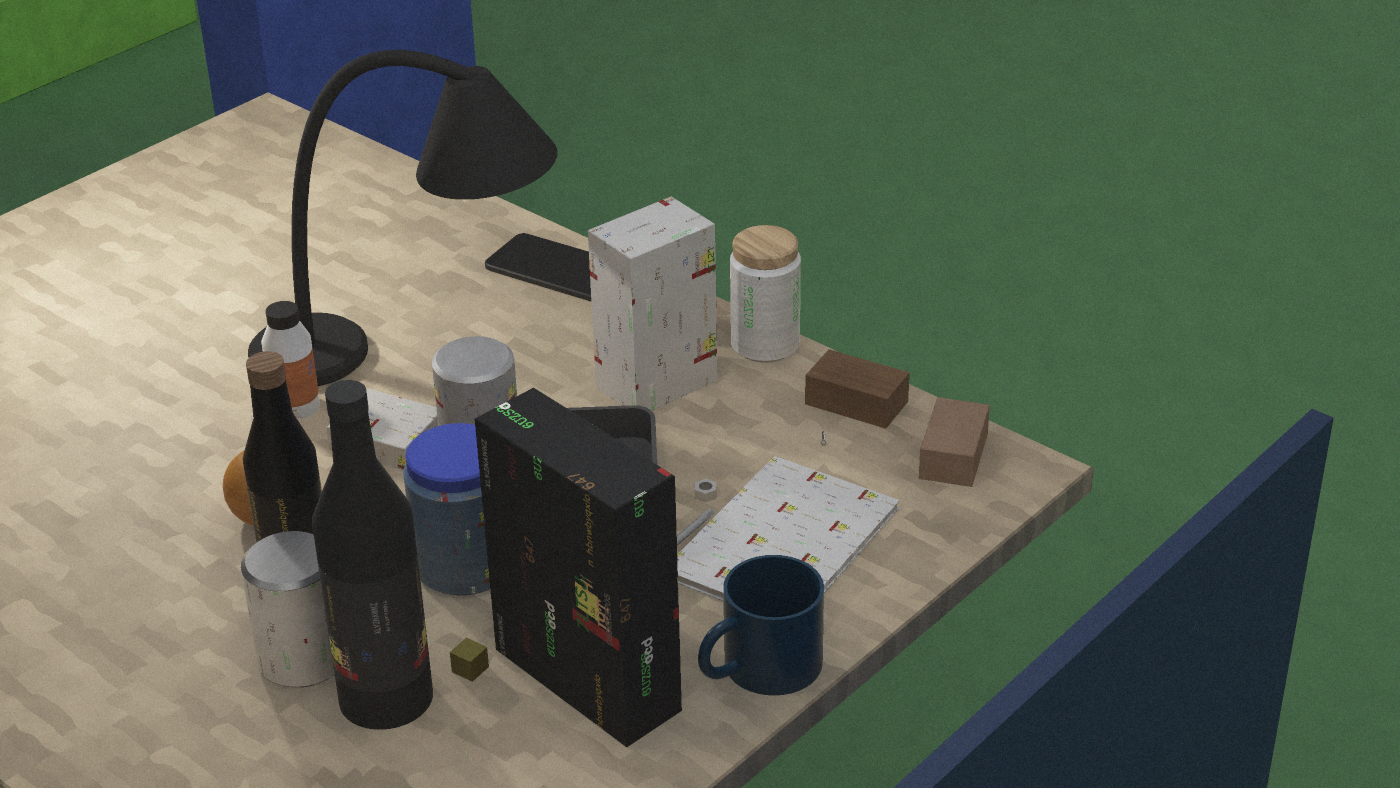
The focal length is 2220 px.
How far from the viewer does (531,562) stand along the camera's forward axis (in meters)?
1.73

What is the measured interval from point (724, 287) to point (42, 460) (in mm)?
1860

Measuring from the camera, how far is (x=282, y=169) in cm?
251.3

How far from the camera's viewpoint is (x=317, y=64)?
3318 millimetres

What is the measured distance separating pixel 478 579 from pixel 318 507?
0.24 meters

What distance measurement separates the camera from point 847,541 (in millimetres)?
1933

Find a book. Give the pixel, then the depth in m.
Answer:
[786,526], 1.951 m

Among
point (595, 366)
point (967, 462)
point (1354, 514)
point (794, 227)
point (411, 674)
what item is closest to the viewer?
point (411, 674)

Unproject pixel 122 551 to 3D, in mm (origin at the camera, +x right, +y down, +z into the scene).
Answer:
(-508, 139, 1954)

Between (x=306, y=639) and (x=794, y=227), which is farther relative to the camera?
(x=794, y=227)

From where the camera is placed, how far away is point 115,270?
234.0 centimetres

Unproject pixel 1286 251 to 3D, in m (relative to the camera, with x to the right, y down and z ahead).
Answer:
(1.018, -0.247, 3.856)

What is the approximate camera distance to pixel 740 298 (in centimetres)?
214.1

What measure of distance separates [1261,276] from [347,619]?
2452 millimetres

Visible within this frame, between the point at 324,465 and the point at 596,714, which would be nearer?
the point at 596,714

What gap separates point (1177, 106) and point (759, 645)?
9.156 feet

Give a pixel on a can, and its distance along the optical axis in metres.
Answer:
(287, 610), 1.753 metres

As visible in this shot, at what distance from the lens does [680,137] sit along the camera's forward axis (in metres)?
4.23

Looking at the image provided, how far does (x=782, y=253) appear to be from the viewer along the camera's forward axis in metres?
2.11
